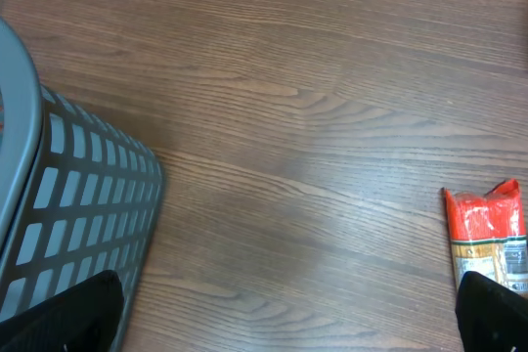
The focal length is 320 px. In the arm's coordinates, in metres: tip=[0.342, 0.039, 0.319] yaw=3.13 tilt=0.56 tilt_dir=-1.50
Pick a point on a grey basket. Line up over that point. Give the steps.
Grey basket: pixel (69, 185)
Spot straight below the gripper: (297, 226)
Gap right in the image ≈ -0.157 m
Gap up in the image ≈ 0.039 m
Image right, in the arm's axes = (cos(yaw), sin(yaw)) = (cos(3.13), sin(3.13)) = (-1.000, 0.012)
Image up, in the arm's axes = (-sin(yaw), cos(yaw)) = (-0.012, -1.000)
Move = gap right × image right + gap up × image up = -0.157 × (-1.000, 0.012) + 0.039 × (-0.012, -1.000) = (0.157, -0.041) m
New position = tip + move = (0.342, 0.039) + (0.157, -0.041) = (0.499, -0.002) m
Length of the move = √(0.157² + (-0.041)²) = 0.162 m
Lined up before the move (within 0.02 m)? 0.162 ≥ 0.02, so no
